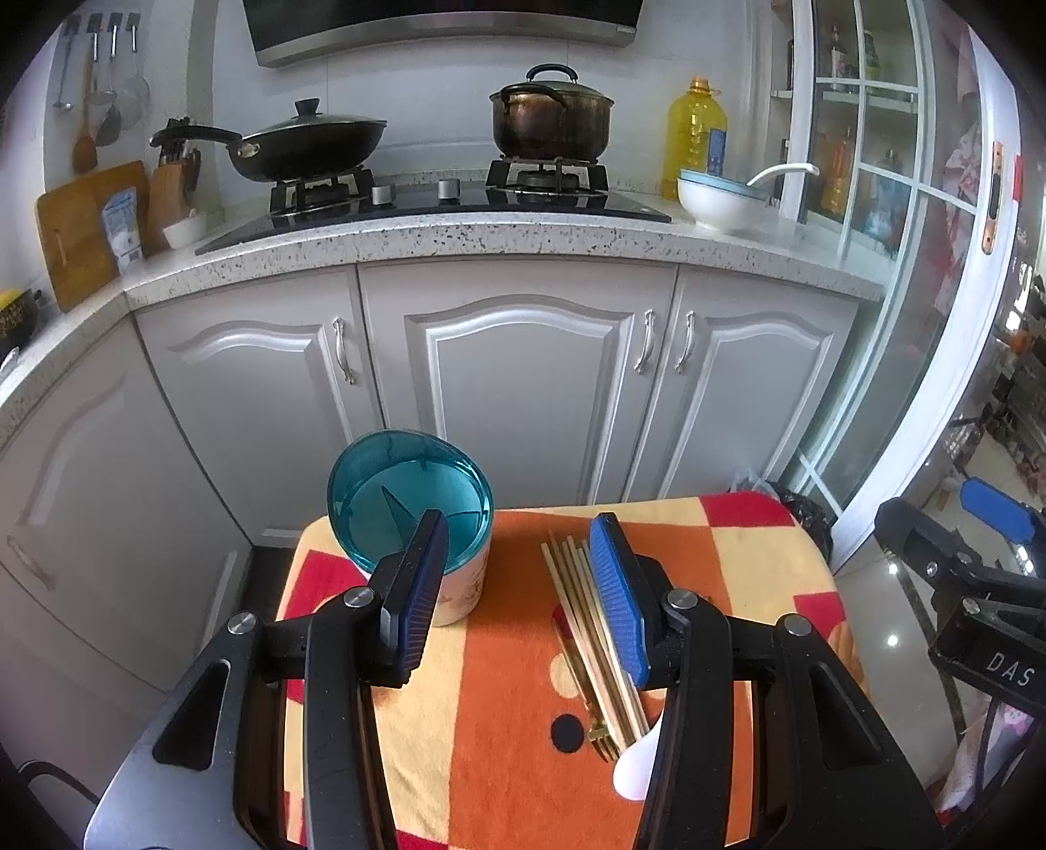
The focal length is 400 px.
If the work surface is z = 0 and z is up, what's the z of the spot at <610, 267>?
19.2 centimetres
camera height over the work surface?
34.4 centimetres
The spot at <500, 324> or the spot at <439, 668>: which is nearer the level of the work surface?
The spot at <439, 668>
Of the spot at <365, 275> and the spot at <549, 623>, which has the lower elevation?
The spot at <549, 623>
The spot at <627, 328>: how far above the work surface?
9.8 centimetres
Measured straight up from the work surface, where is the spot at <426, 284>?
16.9 centimetres
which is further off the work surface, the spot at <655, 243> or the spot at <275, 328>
The spot at <655, 243>
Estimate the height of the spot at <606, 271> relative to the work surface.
18.5 centimetres
